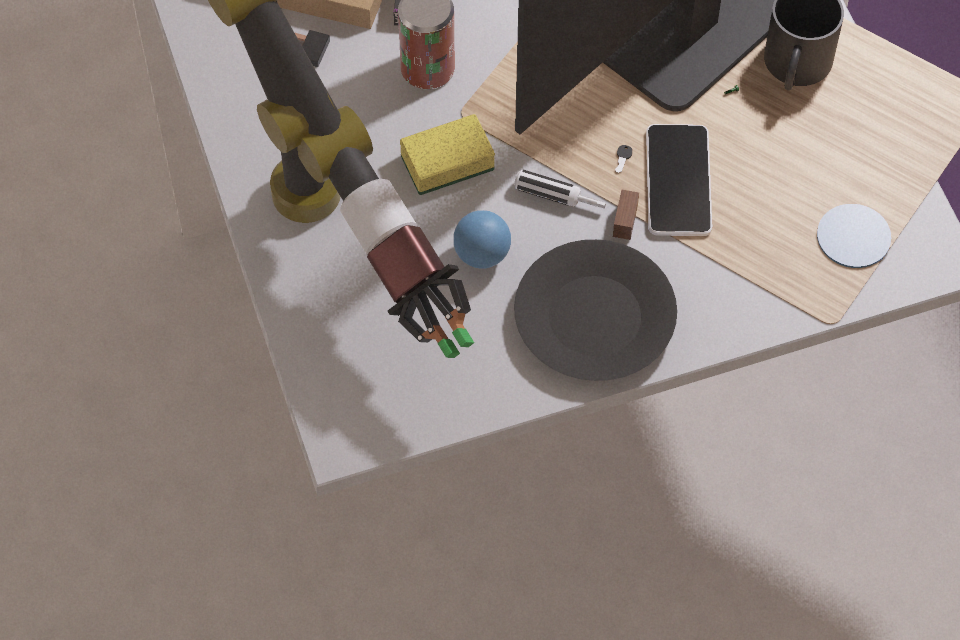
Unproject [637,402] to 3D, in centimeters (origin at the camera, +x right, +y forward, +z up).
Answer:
(23.8, 343.1, -12.4)

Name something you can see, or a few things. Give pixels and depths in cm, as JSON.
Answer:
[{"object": "phone", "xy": [678, 180], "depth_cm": 267.6}, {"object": "plate", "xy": [595, 310], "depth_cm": 259.6}]

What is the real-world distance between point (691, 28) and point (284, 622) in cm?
108.1

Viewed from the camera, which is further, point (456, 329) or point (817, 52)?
point (817, 52)

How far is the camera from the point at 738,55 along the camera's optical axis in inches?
108.82

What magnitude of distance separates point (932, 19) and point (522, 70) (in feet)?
3.491

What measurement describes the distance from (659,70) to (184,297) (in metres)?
1.056

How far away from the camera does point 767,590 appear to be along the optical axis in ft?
10.762

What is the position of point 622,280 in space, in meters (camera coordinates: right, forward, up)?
(0.164, 2.614, 0.045)

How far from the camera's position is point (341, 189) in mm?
2516

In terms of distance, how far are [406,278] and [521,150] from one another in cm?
30.7

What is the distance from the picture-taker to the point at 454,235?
2600 mm

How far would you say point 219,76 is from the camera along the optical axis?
276.2 centimetres

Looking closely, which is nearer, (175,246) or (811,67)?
(811,67)

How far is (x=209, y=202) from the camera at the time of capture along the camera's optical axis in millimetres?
3508

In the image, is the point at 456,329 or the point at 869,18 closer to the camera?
the point at 456,329

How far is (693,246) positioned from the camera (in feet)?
8.665

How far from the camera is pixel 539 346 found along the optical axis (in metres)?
2.560
